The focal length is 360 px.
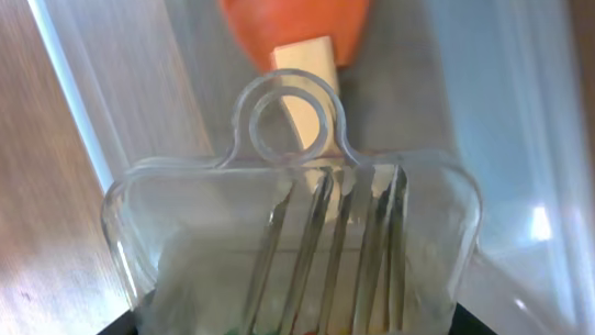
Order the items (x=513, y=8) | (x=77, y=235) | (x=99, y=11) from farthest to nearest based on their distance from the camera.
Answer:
(x=77, y=235) > (x=99, y=11) > (x=513, y=8)

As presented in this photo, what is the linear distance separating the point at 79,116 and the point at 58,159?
0.122 ft

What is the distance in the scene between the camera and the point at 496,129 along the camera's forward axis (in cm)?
23.0

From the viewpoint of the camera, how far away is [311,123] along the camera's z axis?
0.229 metres

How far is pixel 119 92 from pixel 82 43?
1.63 inches

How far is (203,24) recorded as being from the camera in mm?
235

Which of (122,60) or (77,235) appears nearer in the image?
(122,60)

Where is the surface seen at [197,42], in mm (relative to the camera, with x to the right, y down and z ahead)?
(-67, -84, 237)

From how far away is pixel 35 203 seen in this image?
26.8 cm

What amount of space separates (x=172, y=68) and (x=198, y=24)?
34 mm

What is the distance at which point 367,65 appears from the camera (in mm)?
230

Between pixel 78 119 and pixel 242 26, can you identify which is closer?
pixel 242 26

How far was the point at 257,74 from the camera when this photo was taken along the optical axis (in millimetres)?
236

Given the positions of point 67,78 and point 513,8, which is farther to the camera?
point 67,78

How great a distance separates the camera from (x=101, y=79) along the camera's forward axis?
0.248 m

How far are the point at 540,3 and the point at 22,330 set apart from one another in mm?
447

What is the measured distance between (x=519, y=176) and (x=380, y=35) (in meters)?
0.130

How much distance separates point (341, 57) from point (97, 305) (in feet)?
0.864

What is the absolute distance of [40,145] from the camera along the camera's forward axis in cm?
26.0

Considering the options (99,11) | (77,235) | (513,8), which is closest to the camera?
(513,8)

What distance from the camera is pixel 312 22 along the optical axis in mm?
215

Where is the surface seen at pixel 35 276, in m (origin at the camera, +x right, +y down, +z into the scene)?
(-0.208, 0.086, 0.279)

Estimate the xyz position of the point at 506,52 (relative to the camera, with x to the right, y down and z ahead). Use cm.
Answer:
(13.1, -7.2, 22.1)
